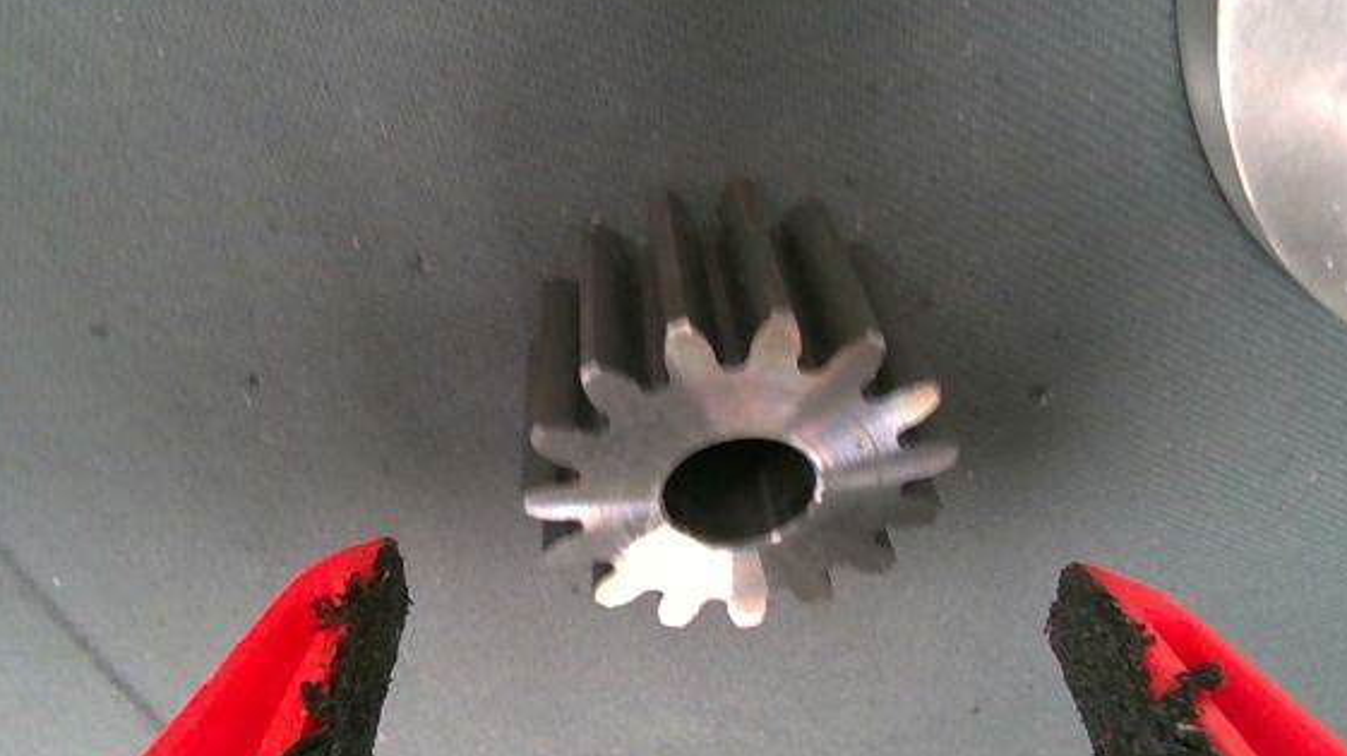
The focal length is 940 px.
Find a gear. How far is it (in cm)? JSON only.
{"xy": [731, 426], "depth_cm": 8.4}
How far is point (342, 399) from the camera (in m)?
0.111
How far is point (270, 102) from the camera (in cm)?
8.8
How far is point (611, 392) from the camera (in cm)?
8.1
